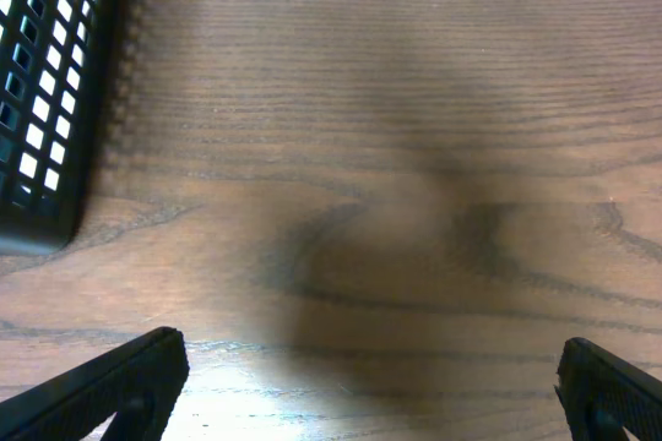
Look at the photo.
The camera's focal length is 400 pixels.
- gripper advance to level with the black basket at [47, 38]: 10.6 centimeters
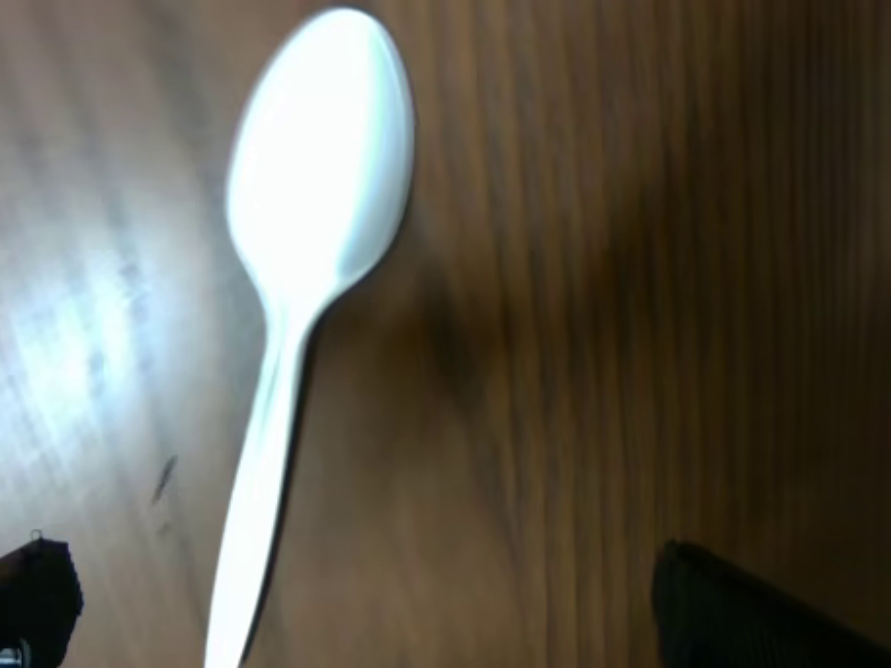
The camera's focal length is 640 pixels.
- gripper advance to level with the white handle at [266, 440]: 5.9 centimeters
